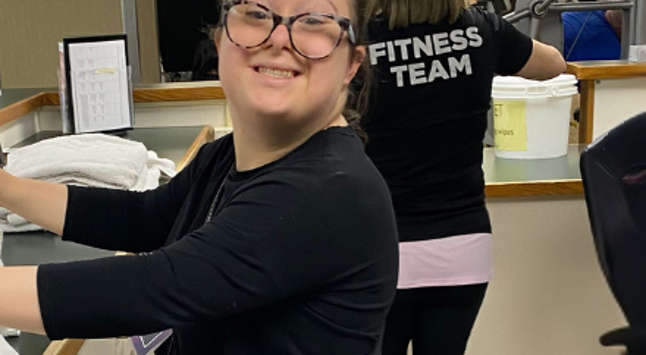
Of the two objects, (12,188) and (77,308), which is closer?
(77,308)

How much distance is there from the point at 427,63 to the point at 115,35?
143 centimetres

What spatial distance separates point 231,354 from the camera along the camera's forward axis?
3.59ft

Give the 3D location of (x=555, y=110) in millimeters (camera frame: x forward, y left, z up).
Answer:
(3309, -734, 210)

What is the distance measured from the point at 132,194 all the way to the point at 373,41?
844 millimetres

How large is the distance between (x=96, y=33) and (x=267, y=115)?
9.36ft

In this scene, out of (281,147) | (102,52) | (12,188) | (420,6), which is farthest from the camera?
(102,52)

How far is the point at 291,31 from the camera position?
1.12 m

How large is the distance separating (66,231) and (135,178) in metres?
0.92

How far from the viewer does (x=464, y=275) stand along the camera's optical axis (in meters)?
2.20

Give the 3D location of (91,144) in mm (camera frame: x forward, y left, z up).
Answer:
(2415, 560, 81)

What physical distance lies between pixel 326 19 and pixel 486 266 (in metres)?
1.22

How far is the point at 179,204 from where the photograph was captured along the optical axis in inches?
55.7

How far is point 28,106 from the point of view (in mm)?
3357

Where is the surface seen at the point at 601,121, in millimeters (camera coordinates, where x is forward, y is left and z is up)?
(3511, -928, 187)

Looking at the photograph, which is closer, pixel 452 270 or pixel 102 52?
pixel 452 270

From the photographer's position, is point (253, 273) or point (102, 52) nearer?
point (253, 273)

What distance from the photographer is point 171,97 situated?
354 centimetres

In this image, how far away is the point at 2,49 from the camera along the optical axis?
382 centimetres

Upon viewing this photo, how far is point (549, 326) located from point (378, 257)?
2.17 meters

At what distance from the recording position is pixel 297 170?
1062 mm

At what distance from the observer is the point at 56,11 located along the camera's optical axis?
381cm

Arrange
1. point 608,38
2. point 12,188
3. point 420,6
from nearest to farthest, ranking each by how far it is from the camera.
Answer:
point 12,188, point 420,6, point 608,38
